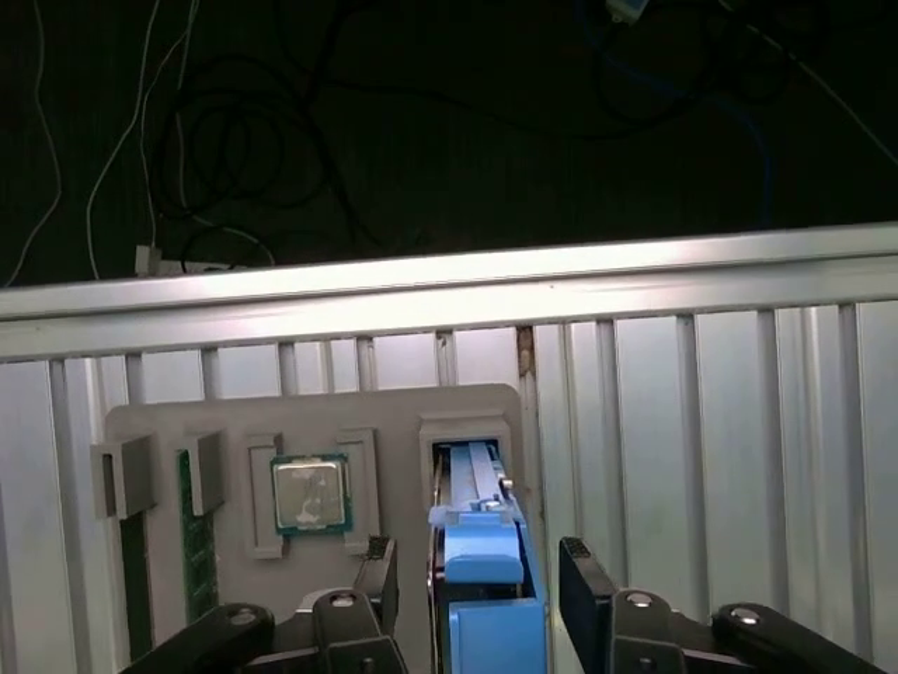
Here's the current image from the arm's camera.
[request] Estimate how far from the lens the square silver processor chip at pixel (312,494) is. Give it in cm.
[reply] I'd say 26.1 cm.
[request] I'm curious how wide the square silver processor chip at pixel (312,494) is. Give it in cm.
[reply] roughly 3.5 cm
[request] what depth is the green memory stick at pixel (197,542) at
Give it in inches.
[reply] The depth is 10.2 in.
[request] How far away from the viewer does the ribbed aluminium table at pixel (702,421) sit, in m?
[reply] 0.276 m.
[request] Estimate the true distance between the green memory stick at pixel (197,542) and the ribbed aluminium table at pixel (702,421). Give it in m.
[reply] Estimated: 0.251 m.
